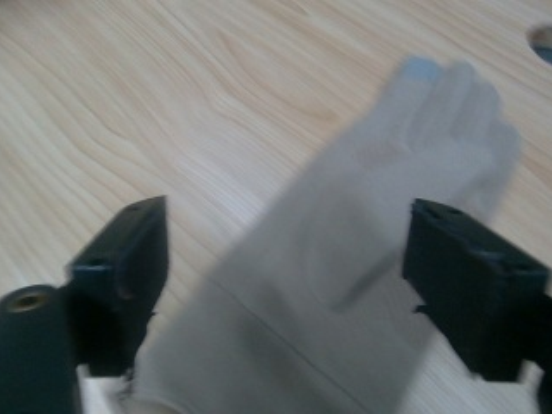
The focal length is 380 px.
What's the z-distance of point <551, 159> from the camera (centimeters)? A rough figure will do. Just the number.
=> 21
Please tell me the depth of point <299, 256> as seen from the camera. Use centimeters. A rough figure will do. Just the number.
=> 17
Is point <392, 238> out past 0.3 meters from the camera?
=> no
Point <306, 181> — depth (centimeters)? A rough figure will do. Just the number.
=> 19
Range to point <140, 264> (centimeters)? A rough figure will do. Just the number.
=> 8
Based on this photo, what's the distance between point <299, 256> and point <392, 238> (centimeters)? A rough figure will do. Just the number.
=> 4
